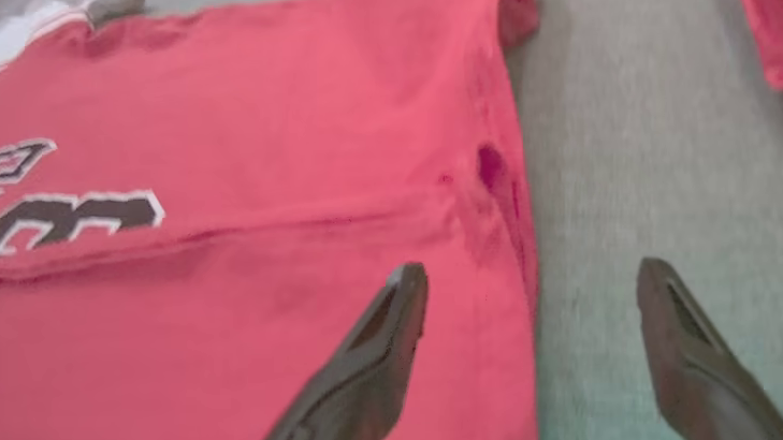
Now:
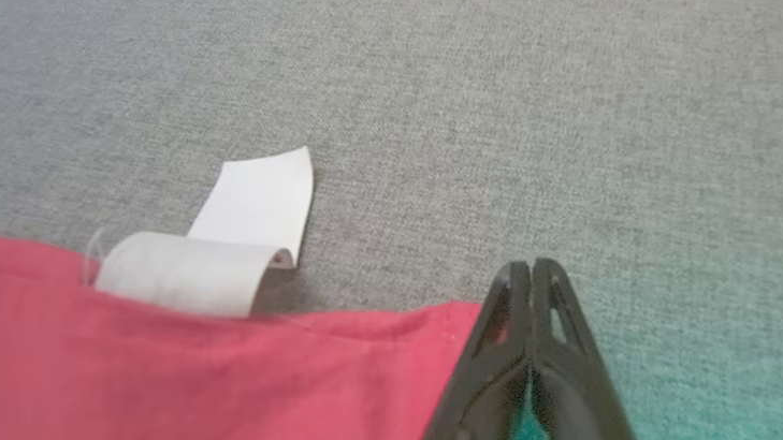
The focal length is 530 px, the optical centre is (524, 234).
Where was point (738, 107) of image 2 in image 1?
out of view
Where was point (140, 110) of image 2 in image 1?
out of view
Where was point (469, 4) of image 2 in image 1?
out of view
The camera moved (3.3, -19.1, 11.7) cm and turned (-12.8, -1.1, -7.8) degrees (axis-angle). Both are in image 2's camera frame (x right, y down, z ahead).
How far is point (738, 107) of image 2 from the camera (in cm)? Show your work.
Same point in image 1: out of view, so can't triangulate
Estimated depth ≈ 13.4 cm
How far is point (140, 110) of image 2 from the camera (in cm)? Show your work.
Same point in image 1: out of view, so can't triangulate
Estimated depth ≈ 14.8 cm
